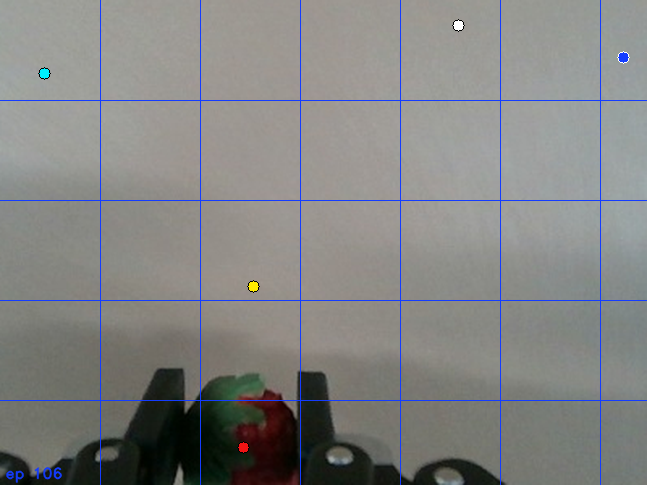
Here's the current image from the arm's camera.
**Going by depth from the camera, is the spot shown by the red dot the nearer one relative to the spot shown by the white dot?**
Yep.

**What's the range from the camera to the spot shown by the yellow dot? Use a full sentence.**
The range from the camera to the spot shown by the yellow dot is 21.5 cm.

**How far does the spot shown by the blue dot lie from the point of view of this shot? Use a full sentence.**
The spot shown by the blue dot has a depth from the camera of 21.7 cm.

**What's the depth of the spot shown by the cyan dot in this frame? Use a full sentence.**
Measured from the camera, the spot shown by the cyan dot is 20.5 cm away.

